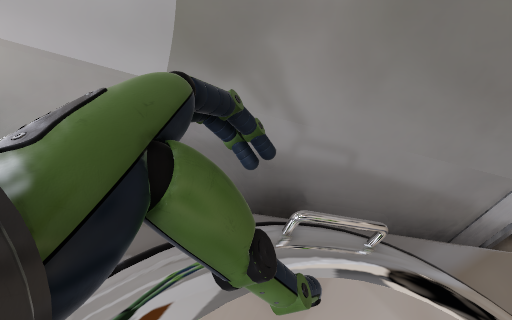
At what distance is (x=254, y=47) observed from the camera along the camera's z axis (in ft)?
1.02

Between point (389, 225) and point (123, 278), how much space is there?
0.53 m

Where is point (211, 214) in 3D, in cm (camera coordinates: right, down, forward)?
(-1.4, 1.7, 8.5)

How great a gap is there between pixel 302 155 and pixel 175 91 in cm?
33.3

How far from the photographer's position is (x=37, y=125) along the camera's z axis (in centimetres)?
6.6

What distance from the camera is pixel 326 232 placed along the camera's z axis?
0.28 metres

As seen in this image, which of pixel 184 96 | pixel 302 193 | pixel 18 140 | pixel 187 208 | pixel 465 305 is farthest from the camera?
pixel 302 193

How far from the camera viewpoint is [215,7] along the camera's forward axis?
0.925ft

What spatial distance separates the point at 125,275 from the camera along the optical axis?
188mm

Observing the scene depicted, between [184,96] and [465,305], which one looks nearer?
[184,96]

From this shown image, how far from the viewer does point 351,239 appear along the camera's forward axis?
28.4 cm

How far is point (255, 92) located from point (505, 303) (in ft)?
1.45

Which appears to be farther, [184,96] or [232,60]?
[232,60]

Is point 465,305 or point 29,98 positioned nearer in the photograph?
point 465,305

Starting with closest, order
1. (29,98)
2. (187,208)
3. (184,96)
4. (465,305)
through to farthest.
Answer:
(187,208) → (184,96) → (465,305) → (29,98)

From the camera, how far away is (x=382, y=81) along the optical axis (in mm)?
354

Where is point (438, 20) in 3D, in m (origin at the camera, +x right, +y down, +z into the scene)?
(0.212, -0.162, 0.312)

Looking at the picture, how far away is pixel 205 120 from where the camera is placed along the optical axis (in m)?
0.20

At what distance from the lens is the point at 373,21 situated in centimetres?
30.6

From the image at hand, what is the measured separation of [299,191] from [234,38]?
0.897 feet

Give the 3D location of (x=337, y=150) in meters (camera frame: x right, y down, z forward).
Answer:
(0.127, -0.015, 0.420)

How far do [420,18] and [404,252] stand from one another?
10.64 inches

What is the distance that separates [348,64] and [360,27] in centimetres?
4.3
